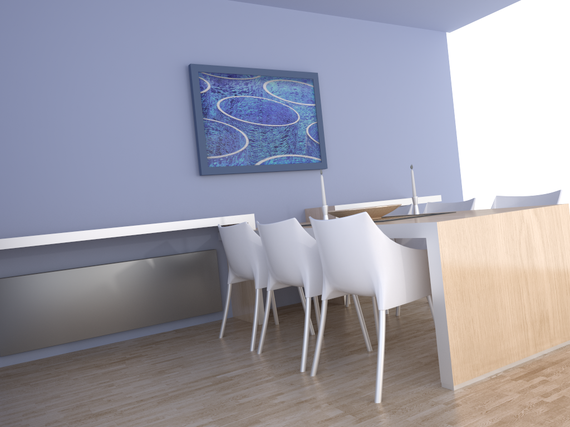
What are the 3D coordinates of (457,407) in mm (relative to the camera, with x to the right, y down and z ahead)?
(669, 755, 1917)

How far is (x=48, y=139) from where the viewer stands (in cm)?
347

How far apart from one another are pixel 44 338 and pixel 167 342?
809 millimetres

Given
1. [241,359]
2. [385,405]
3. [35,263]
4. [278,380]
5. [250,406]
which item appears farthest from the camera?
[35,263]

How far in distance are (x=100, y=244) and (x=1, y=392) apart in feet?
3.91

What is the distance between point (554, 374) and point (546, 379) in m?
0.07

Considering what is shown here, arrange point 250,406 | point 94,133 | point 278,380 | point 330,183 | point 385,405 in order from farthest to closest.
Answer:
point 330,183 → point 94,133 → point 278,380 → point 250,406 → point 385,405

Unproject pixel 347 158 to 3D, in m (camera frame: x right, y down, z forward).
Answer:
(0.61, -0.54, 4.83)

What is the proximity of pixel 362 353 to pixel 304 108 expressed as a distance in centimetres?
250

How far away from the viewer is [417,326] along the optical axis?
3199mm

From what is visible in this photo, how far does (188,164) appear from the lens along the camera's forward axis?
3.99 metres

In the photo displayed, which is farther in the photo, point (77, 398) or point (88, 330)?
point (88, 330)

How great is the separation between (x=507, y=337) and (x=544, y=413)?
1.71ft

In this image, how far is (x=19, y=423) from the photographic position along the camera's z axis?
2.22 metres

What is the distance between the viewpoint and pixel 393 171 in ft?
16.8

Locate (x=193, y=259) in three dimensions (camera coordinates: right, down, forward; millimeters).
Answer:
(-721, 366, 3886)

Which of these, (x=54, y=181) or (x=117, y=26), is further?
(x=117, y=26)

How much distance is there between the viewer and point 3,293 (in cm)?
321

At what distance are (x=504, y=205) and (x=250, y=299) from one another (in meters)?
1.92

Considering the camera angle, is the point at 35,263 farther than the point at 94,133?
No

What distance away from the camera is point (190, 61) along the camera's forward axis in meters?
4.04

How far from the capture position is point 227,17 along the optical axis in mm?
4241

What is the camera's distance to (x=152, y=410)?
2212mm
